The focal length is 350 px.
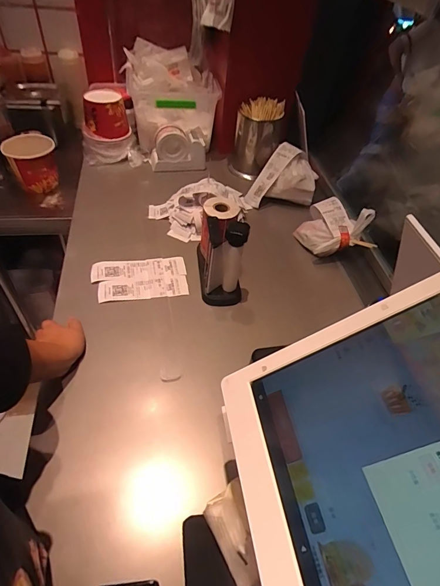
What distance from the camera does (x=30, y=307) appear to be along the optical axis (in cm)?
127.8

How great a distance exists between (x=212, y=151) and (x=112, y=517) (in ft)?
3.244

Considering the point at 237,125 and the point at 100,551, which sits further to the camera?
the point at 237,125

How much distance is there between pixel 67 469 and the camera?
473mm

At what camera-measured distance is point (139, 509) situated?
1.495ft

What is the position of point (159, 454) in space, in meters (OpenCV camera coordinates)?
(-0.086, 0.230, 0.501)

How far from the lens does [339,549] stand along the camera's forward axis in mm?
259

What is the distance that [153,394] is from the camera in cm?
56.3

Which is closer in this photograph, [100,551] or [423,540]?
[423,540]

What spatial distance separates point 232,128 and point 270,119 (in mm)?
128

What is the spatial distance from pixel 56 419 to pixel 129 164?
29.85 inches

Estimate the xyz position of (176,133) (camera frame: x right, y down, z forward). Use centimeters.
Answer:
(-11.8, -42.8, 94.6)

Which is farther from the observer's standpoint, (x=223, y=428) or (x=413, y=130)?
(x=413, y=130)

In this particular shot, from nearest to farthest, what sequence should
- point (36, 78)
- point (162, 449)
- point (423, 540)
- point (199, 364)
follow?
point (423, 540)
point (162, 449)
point (199, 364)
point (36, 78)

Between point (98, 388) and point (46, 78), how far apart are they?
1018mm

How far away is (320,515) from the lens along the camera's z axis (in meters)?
0.276

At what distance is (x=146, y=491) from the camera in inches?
18.51

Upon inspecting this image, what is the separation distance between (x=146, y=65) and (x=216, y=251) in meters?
0.734

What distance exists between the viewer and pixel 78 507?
44.7 centimetres

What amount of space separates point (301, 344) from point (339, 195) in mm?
791

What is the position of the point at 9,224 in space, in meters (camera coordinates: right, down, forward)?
(-0.537, -0.176, 0.898)

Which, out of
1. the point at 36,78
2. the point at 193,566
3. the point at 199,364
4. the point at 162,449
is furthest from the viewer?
the point at 36,78

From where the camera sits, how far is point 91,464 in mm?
481
